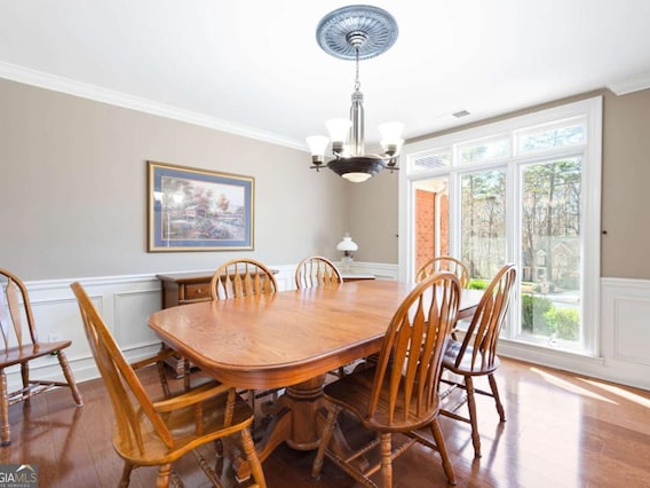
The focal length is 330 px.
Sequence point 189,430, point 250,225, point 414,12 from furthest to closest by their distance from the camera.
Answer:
point 250,225
point 414,12
point 189,430

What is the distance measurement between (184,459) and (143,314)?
1.73 metres

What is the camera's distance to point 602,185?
2.80m

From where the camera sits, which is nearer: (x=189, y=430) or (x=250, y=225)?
(x=189, y=430)

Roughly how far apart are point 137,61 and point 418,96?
2232mm

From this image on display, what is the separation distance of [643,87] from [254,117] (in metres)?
3.37

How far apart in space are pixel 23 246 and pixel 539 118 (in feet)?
14.8

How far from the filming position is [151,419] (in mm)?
1038

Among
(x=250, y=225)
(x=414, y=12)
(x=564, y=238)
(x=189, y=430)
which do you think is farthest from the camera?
(x=250, y=225)

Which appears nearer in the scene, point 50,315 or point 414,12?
point 414,12

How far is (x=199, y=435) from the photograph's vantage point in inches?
47.0

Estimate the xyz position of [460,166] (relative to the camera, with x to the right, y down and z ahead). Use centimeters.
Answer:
(152, -86, 371)

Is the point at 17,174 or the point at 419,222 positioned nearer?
the point at 17,174

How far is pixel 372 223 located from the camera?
4594 millimetres

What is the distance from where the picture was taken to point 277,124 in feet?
12.1

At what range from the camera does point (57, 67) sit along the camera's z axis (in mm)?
2526

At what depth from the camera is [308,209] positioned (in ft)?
14.6

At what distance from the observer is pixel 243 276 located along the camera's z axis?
3214mm

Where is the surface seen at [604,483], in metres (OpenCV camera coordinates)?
(1.33, 1.14, 1.56)

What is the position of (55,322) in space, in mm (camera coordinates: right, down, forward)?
(-2160, 630, 2739)

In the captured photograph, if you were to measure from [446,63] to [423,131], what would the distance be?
1.52 meters

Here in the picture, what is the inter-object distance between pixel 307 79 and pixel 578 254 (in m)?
2.83

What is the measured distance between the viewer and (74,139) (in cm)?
279
